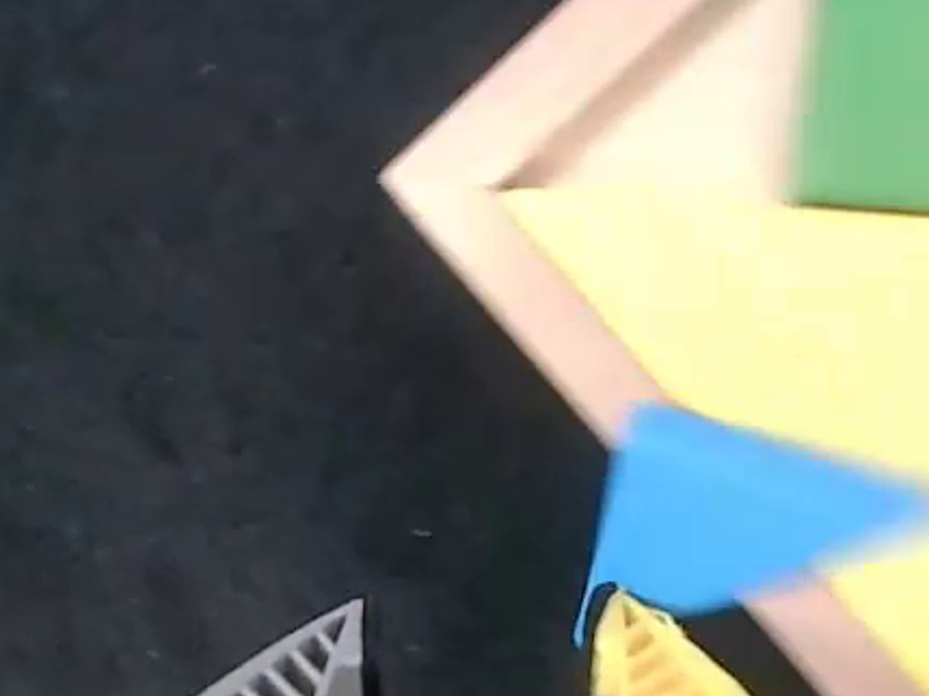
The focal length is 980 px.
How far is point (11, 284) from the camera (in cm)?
13.1
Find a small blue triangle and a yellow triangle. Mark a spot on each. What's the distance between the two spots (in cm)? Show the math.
Small blue triangle: at (744, 517), depth ≈ 12.7 cm
Yellow triangle: at (774, 320), depth ≈ 12.4 cm
Difference across the image ≈ 2.5 cm
Depth difference = 12.7 - 12.4 = 0.3 cm
Distance = √(difference across the image² + depth difference²) = √(2.5² + 0.3²) = 2.5 cm
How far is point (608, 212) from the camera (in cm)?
12.3
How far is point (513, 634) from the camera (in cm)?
13.6
